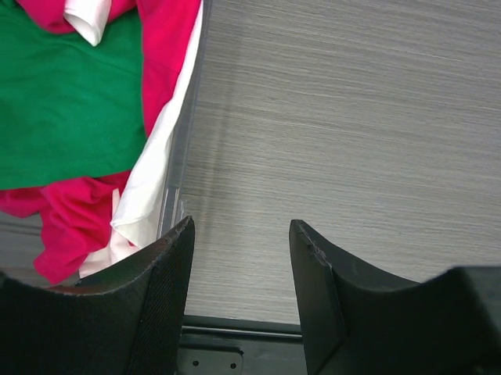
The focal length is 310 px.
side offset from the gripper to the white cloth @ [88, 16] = 5 inches left
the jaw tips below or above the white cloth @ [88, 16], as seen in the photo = below
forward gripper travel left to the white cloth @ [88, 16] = 7 inches
